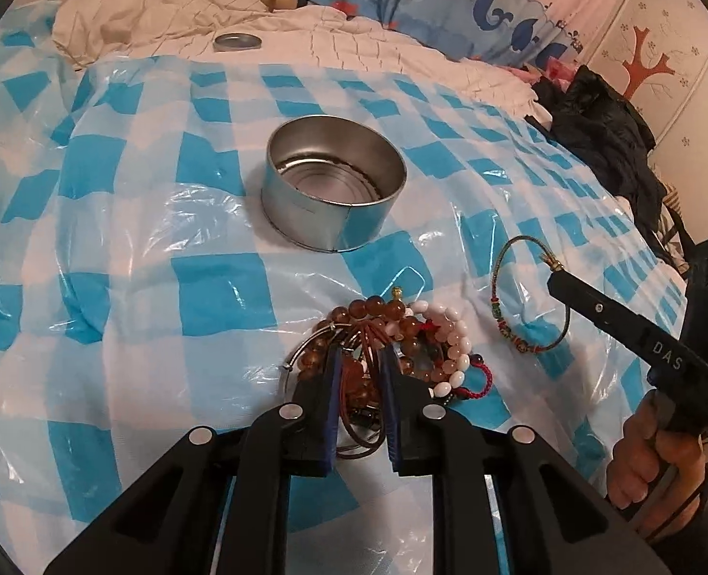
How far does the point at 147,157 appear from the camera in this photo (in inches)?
6.16

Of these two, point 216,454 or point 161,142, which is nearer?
point 216,454

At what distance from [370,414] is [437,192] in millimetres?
197

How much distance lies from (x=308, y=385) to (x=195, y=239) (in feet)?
0.401

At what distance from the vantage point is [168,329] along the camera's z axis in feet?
0.443

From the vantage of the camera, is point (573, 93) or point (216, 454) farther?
point (573, 93)

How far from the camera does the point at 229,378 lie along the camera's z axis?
131mm

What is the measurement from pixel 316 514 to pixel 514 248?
257mm

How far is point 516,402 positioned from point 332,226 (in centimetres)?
16.1

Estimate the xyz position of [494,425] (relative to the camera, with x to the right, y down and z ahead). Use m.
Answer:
(0.083, 0.082, 0.147)

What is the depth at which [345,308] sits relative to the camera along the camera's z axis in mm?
172

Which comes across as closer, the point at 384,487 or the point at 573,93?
the point at 384,487

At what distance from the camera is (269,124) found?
25.0 cm

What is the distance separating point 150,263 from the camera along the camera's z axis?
144 millimetres

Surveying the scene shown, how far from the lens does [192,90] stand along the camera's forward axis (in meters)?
0.233

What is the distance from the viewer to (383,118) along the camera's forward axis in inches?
11.98

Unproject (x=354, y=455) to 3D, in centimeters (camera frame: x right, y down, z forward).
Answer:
(0.0, 7.7, 12.0)

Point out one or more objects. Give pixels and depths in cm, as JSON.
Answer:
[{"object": "open round metal tin", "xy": [334, 189], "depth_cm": 22.1}, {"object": "cream quilt", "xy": [359, 45], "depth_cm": 52.2}, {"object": "blue-and-white checked plastic sheet", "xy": [118, 275], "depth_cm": 13.3}]
